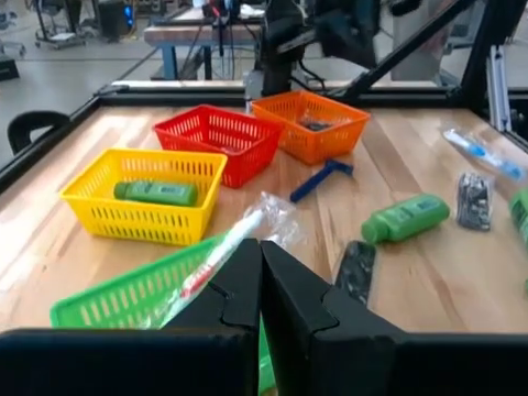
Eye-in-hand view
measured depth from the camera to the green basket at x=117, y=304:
26.4 cm
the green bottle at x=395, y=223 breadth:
3.7 cm
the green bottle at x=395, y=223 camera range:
35.6 cm
